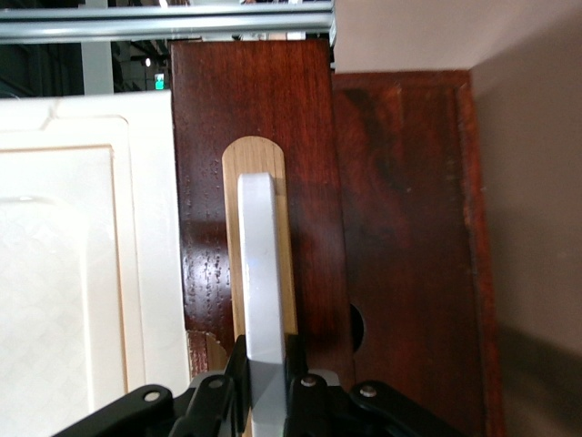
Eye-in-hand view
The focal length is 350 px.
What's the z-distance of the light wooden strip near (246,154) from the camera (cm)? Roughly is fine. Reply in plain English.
Estimated at 17 cm.

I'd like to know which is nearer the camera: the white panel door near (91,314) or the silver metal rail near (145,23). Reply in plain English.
The closer one is the white panel door.

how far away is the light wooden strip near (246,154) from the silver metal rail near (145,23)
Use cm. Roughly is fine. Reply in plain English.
69 cm or so.

